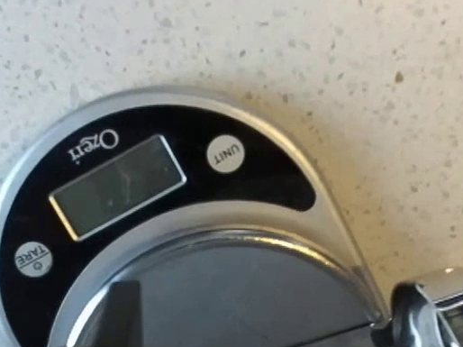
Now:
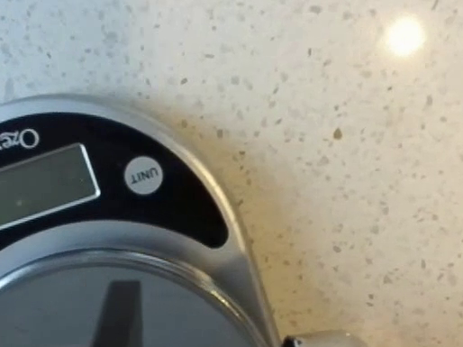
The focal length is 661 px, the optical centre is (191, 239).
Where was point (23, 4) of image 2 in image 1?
[74, 6]
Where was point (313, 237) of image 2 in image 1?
[389, 182]
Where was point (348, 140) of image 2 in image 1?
[409, 81]
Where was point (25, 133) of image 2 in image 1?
[104, 135]
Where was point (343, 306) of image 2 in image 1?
[427, 243]
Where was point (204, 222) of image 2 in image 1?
[290, 187]
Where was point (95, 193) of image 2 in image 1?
[182, 179]
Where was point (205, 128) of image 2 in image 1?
[271, 96]
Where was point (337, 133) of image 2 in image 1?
[398, 77]
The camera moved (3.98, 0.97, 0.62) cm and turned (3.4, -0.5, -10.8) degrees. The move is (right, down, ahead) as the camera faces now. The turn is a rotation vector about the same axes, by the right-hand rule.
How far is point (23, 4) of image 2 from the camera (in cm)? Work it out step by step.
In image 1: (74, 6)
Lens distortion: small
With the camera's turn undone = (74, 6) rotated by (-3.4, 0.5, 10.8) degrees = (123, 33)
Shift in x = 123 − 23 = 100 px
Pixels from centre = 123 − 191 = -68 px
Depth = (focal length × move right − pixels from centre × move ahead) ÷ shift = (661 × 3.98 − (-68) × 0.62) ÷ 100 = (2630.78 − (-42.16)) ÷ 100 = 2672.94 ÷ 100 = 26.7 cm
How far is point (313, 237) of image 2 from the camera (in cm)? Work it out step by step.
In image 1: (389, 182)
Lens distortion: small
With the camera's turn undone = (389, 182) rotated by (-3.4, 0.5, 10.8) degrees = (398, 260)
Shift in x = 398 − 313 = 85 px
Pixels from centre = 398 − 191 = 207 px
Depth = (focal length × move right − pixels from centre × move ahead) ÷ shift = (661 × 3.98 − 207 × 0.62) ÷ 85 = (2630.78 − 128.34) ÷ 85 = 2502.44 ÷ 85 = 29.4 cm
